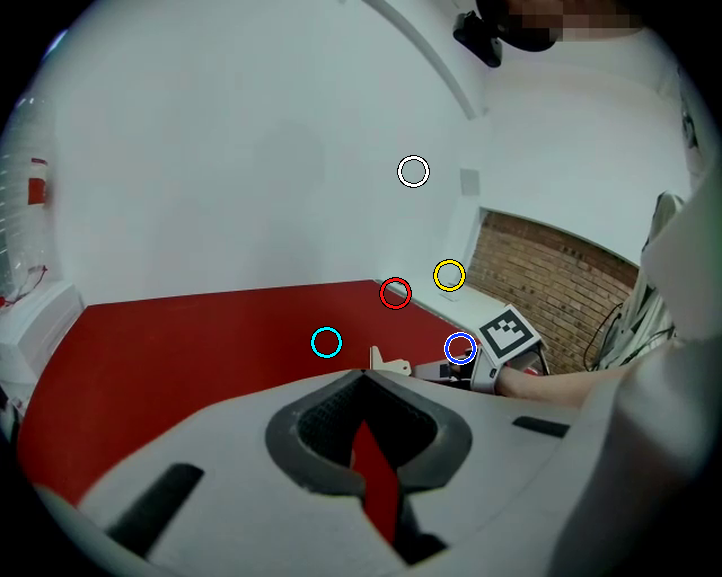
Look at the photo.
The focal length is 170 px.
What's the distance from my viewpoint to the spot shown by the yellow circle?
About 138.5 centimeters

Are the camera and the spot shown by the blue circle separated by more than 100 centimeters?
No

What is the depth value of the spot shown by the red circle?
About 78.7 centimeters

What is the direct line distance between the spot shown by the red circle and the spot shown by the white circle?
About 64.4 centimeters

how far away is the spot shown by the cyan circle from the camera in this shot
About 38.8 centimeters

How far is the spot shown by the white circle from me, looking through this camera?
About 76.5 centimeters

